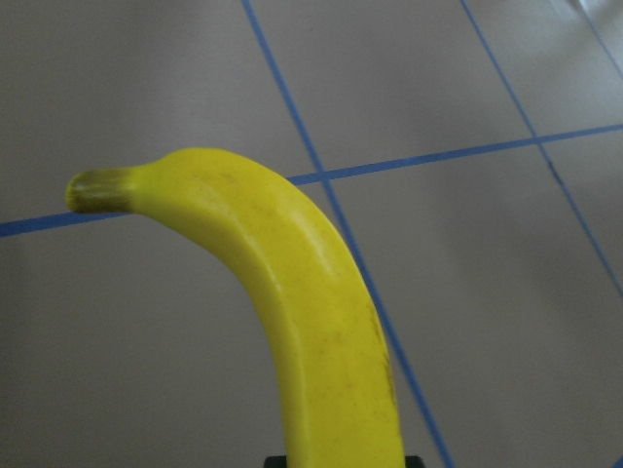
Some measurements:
Now determine: pixel (52,217) or pixel (404,384), which is farther from the camera?

pixel (404,384)

Now determine: pixel (607,150) or pixel (178,18), which is farther from the camera?

pixel (607,150)

Now determine: pixel (301,76) or pixel (137,421), which is farther from the camera?

pixel (301,76)

How far is pixel (137,421) from pixel (301,76) in centimetres?

37.3

How much distance separates the camera from pixel (103,403) in centimetres?

30.9

For the log: distance between pixel (607,150) and pixel (404,384) in centimetres?

59.7

